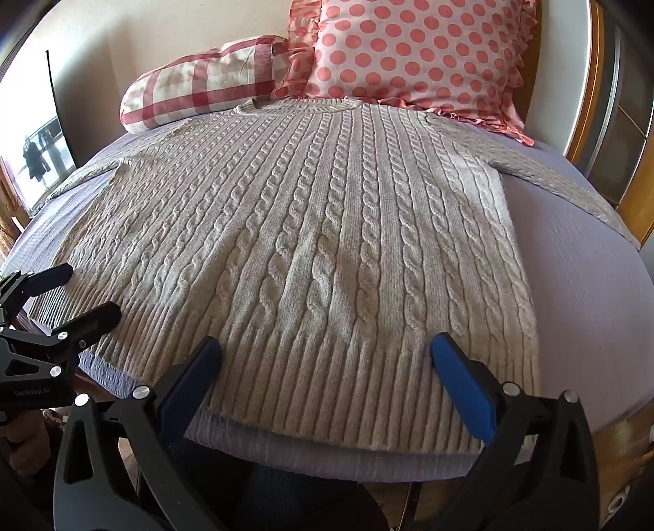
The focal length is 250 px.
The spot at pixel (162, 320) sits 111 mm from the camera.
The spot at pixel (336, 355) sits 104 mm from the camera.
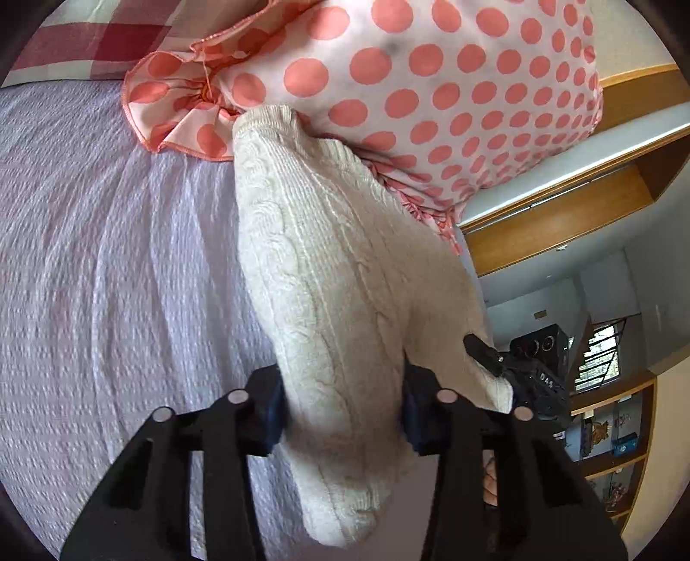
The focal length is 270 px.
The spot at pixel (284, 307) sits 97 mm from the camera.
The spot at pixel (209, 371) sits 100 mm from the camera.
